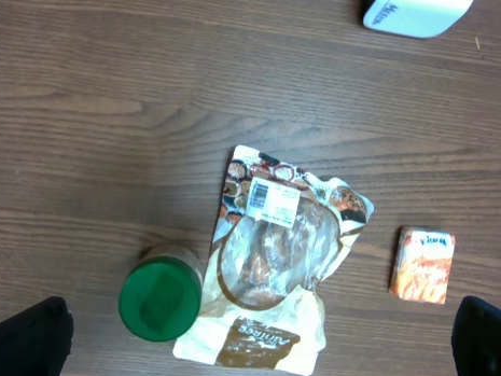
the white scanner camera distance: 34 cm
the label seen at <275, 198> camera distance: 34 cm
in-plane offset from the gripper's centerline to the white scanner: right 16 cm; up 8 cm
